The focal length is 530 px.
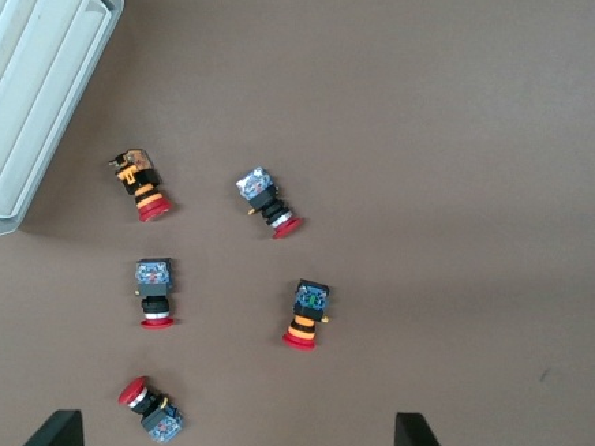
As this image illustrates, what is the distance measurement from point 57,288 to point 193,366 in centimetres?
18.5

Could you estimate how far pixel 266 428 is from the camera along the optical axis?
640 millimetres

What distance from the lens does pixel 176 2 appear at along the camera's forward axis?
576 mm

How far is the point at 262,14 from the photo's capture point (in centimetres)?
58.2

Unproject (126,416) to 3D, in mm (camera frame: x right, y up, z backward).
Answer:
(-211, -238, -630)

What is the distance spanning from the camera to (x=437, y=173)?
613 mm

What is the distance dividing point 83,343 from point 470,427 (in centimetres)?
48.3

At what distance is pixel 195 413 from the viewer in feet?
2.079

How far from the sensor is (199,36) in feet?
1.907

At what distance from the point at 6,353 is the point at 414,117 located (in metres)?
0.555

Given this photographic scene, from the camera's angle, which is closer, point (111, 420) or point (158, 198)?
point (158, 198)

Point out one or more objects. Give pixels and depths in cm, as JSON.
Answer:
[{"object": "red buttons", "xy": [134, 392], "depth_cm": 60.7}]

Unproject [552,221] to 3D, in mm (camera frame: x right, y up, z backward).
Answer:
(294, 1, -626)

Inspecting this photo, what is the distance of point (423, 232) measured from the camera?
62.0 cm

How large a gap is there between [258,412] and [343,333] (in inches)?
5.64

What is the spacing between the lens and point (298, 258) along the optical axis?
0.616m

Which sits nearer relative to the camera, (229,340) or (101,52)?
(101,52)
